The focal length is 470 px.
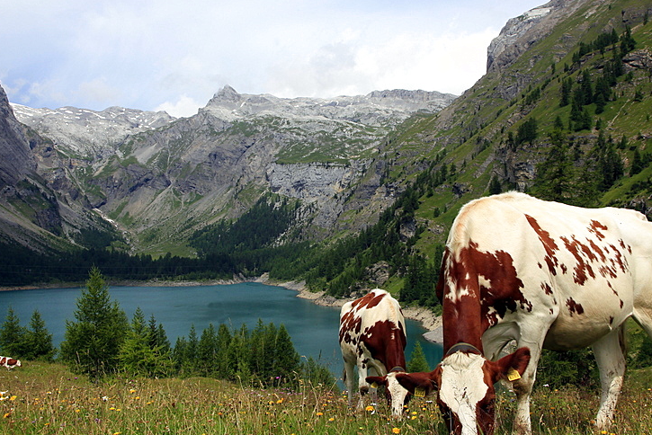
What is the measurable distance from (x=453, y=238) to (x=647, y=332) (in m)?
4.88

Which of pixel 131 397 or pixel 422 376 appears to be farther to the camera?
pixel 131 397

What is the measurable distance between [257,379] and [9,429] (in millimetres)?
4309

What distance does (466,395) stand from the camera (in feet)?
17.2

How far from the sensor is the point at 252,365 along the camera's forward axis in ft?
196

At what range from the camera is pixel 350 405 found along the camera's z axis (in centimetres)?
942

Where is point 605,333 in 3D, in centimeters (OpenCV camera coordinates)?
(487, 203, 807)

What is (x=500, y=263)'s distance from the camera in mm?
6949

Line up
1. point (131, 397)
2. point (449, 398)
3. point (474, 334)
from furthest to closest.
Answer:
point (131, 397) → point (474, 334) → point (449, 398)

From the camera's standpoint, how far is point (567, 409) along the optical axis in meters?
9.34

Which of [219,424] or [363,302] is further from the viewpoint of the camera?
[363,302]

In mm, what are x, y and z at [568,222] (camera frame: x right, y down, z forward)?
(4351, 91, 8267)

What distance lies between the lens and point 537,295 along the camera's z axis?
6958 mm

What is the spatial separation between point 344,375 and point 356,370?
59 centimetres

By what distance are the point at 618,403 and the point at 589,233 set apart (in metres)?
3.69

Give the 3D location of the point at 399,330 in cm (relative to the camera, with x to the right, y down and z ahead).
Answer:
(218, 330, 1387)

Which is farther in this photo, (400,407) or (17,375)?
(17,375)

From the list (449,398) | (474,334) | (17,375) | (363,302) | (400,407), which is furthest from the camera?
(17,375)

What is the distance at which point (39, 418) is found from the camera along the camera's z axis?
21.6 feet

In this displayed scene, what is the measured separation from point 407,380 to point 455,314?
1.27 m

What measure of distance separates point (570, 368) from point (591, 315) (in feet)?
94.0

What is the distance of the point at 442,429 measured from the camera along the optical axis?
604 centimetres

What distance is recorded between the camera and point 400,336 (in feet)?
45.1
